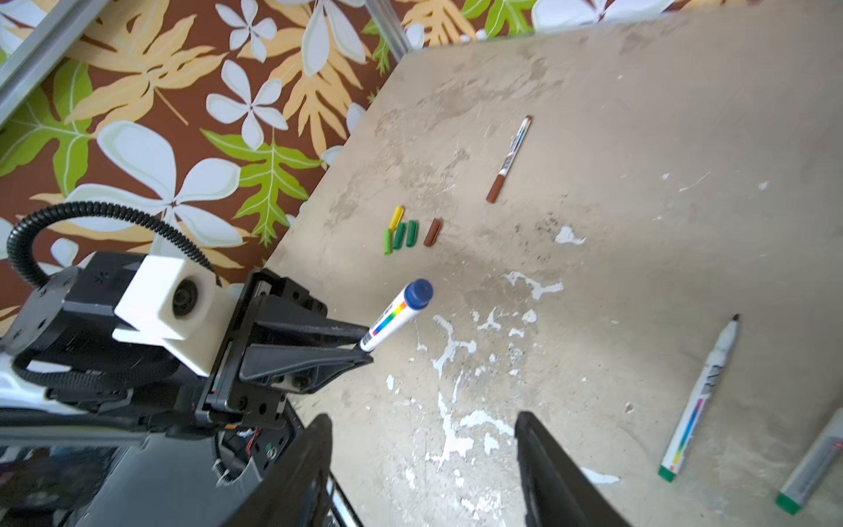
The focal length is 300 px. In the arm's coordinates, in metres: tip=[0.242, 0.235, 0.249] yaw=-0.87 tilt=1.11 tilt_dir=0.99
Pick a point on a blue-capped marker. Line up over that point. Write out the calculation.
Blue-capped marker: at (414, 297)
Where the gripper would land: (550, 450)
Error right in the picture: about 0.003 m
Error up in the picture: about 0.041 m
Picture right, in the arm's axes = (cos(yaw), sin(yaw)) = (cos(-0.87), sin(-0.87)) = (0.645, -0.764)
Picture up, in the arm's axes = (-sin(yaw), cos(yaw)) = (0.764, 0.645)
Move = error right * picture right + error up * picture up = 0.003 * (0.645, -0.764) + 0.041 * (0.764, 0.645) = (0.033, 0.024) m
New position = tip + move = (0.242, 0.235) + (0.033, 0.024) = (0.275, 0.259) m
Distance to move = sqrt(0.033^2 + 0.024^2) = 0.041 m
Lined up before moving (within 0.02 m)? 0.041 >= 0.02, so no
